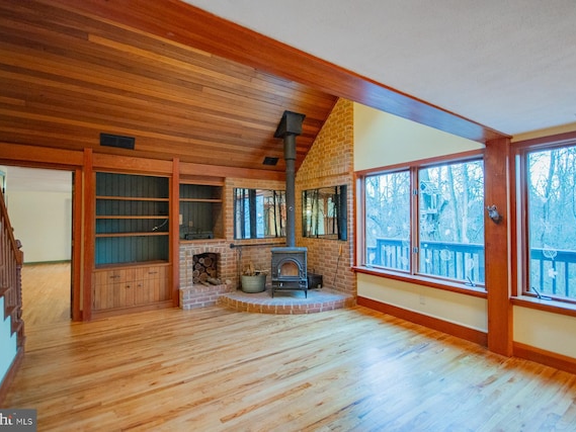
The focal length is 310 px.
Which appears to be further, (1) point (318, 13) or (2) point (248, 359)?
(2) point (248, 359)

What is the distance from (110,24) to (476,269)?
15.7ft

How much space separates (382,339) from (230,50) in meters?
3.33

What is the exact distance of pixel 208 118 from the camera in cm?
450

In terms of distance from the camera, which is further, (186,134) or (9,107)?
(186,134)

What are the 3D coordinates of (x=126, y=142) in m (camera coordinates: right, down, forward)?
(-2.33, -1.06, 4.43)

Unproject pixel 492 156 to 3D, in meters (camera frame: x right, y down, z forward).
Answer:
(2.18, -0.64, 3.25)

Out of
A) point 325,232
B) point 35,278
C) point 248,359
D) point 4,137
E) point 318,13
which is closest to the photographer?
point 318,13

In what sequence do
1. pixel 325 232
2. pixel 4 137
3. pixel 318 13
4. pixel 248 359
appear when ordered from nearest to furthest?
pixel 318 13, pixel 248 359, pixel 4 137, pixel 325 232

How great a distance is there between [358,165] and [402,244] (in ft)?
4.59

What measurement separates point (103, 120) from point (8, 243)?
1.87 metres

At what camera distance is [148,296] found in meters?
4.87

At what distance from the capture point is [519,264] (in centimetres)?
320

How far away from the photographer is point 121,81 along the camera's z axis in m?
3.63

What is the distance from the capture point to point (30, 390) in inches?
100

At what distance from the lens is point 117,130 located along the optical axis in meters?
4.26

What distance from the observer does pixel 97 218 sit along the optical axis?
4623 millimetres

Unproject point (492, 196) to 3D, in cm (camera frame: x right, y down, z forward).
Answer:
(219, -21, 326)

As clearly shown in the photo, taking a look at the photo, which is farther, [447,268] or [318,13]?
[447,268]

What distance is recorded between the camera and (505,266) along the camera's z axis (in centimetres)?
314

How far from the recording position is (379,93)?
80.0 inches

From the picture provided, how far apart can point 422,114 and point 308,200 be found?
3.51 m

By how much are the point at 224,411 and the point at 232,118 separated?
377cm
